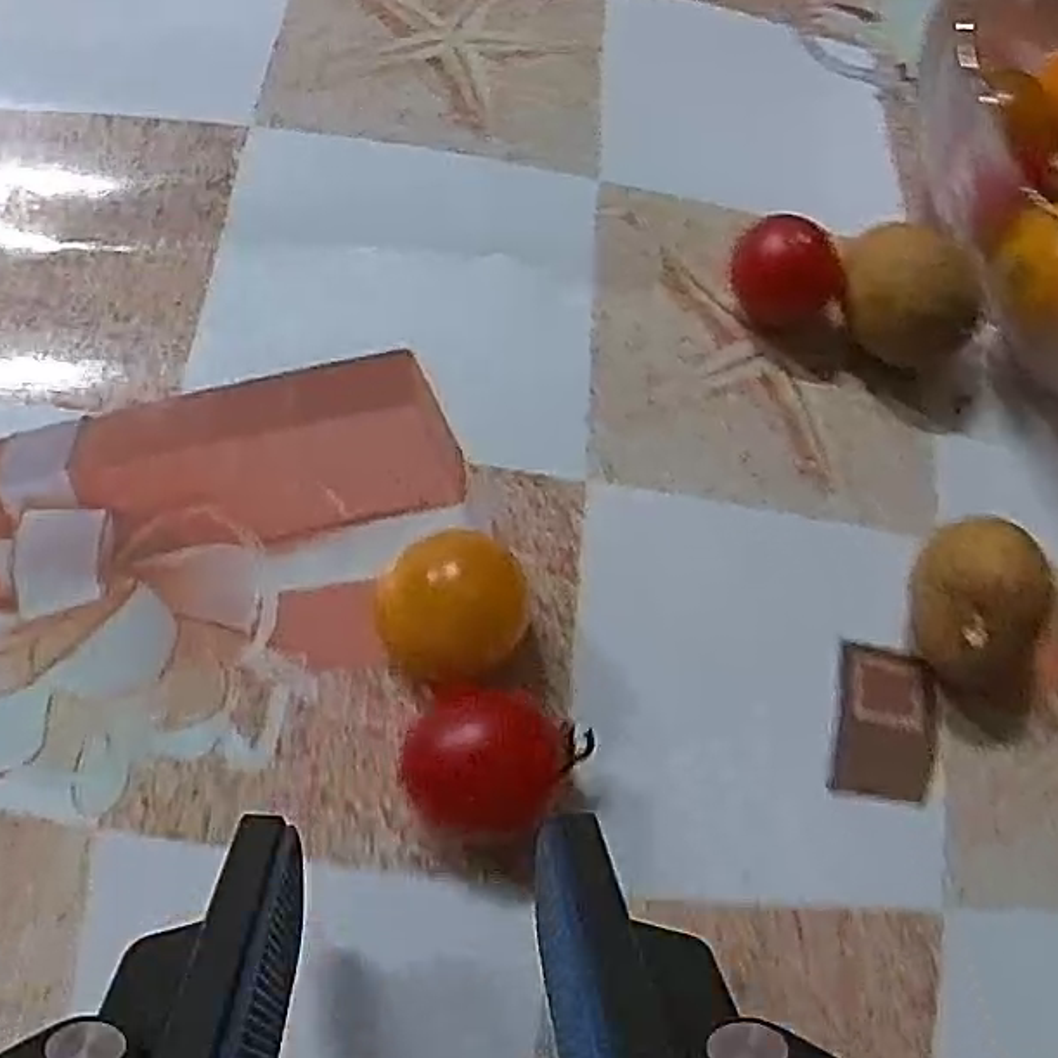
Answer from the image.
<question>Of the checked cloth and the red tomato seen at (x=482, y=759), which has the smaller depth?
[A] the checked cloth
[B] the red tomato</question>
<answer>B</answer>
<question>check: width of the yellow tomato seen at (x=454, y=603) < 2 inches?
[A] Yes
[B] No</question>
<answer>A</answer>
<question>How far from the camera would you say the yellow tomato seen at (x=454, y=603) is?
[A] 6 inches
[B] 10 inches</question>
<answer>A</answer>
